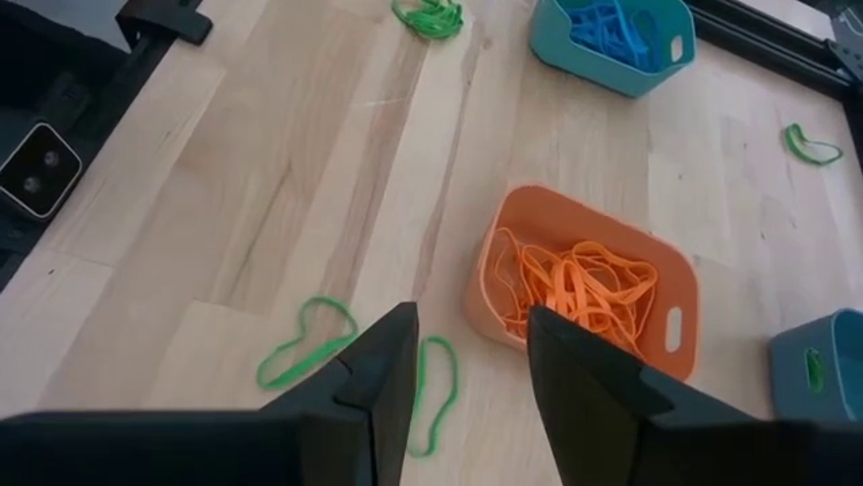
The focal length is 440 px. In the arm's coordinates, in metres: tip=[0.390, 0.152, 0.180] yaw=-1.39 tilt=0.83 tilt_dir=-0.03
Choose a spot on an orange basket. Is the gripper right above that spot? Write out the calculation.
Orange basket: at (549, 220)
Spot straight below the gripper: (383, 400)
Gap right in the picture ≈ 0.108 m
Gap up in the picture ≈ 0.122 m
Picture right, in the arm's axes = (cos(yaw), sin(yaw)) = (cos(-1.39), sin(-1.39)) = (0.180, -0.984)
Picture up, in the arm's axes = (-sin(yaw), cos(yaw)) = (0.984, 0.180)
Move = gap right × picture right + gap up × picture up = 0.108 × (0.180, -0.984) + 0.122 × (0.984, 0.180) = (0.139, -0.084) m
Target = tip + move = (0.390, 0.152) + (0.139, -0.084) = (0.529, 0.068) m
Distance to move = √(0.139² + (-0.084)²) = 0.162 m
Lined up (within 0.02 m)? 0.162 ≥ 0.02, so no
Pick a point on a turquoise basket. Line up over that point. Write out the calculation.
Turquoise basket: at (558, 51)
Spot straight below the gripper: (383, 400)
Gap right in the picture ≈ 0.146 m
Gap up in the picture ≈ 0.314 m
Picture right, in the arm's axes = (cos(yaw), sin(yaw)) = (cos(-1.39), sin(-1.39)) = (0.180, -0.984)
Picture up, in the arm's axes = (-sin(yaw), cos(yaw)) = (0.984, 0.180)
Move = gap right × picture right + gap up × picture up = 0.146 × (0.180, -0.984) + 0.314 × (0.984, 0.180) = (0.335, -0.087) m
Target = tip + move = (0.390, 0.152) + (0.335, -0.087) = (0.725, 0.065) m
Distance to move = √(0.335² + (-0.087)²) = 0.346 m
Lined up already (within 0.02 m)? 0.346 ≥ 0.02, so no
